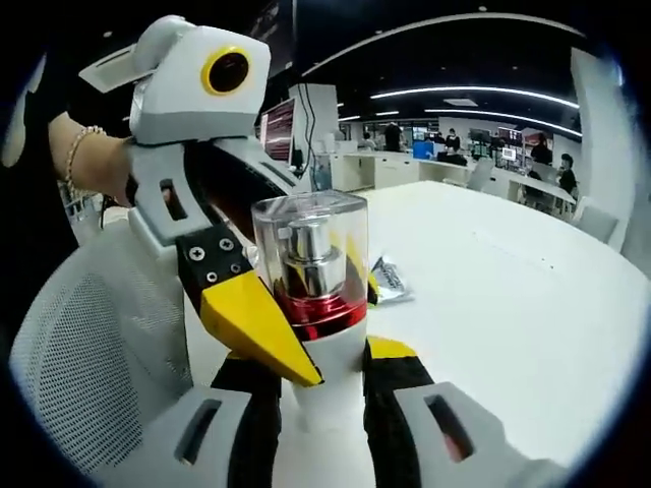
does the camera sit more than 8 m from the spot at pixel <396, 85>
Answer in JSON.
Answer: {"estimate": false}
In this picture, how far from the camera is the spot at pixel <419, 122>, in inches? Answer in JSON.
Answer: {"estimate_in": 193}
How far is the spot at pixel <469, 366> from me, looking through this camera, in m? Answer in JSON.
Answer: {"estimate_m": 0.16}
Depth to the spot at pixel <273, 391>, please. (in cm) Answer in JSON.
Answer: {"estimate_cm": 6}
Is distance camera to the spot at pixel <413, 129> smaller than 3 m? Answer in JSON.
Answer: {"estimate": false}
